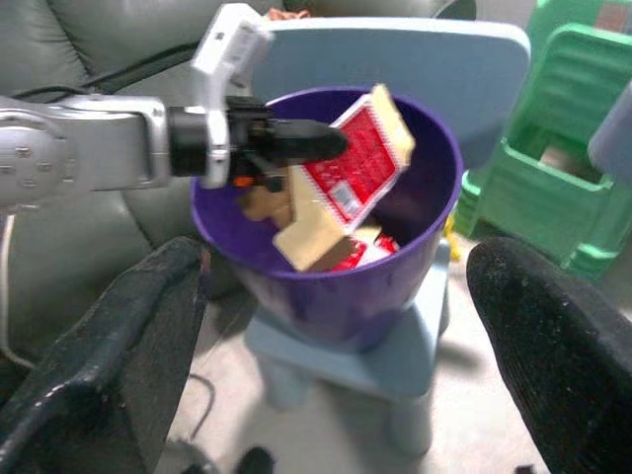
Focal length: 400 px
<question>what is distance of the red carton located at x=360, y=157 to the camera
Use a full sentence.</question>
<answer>The red carton located at x=360, y=157 has a depth from the camera of 15.6 in.</answer>
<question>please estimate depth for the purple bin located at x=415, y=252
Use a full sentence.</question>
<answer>The z-distance from the camera to the purple bin located at x=415, y=252 is 13.9 in.</answer>
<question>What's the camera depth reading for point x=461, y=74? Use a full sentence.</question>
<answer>Along the camera's viewing axis, point x=461, y=74 is 19.0 in out.</answer>
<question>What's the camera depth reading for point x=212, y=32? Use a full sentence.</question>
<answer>From the lens, point x=212, y=32 is about 10.5 in away.</answer>
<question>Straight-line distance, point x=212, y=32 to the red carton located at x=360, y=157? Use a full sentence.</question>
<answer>The straight-line distance between point x=212, y=32 and the red carton located at x=360, y=157 is 7.2 in.</answer>
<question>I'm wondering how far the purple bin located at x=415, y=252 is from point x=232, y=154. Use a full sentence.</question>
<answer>Measured point to point, point x=232, y=154 and the purple bin located at x=415, y=252 are 6.9 in apart.</answer>
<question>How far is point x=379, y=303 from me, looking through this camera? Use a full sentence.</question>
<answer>Relative to the camera, point x=379, y=303 sits at a depth of 16.4 in.</answer>
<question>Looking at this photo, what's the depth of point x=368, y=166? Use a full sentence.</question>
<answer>Measured from the camera, point x=368, y=166 is 16.1 in away.</answer>
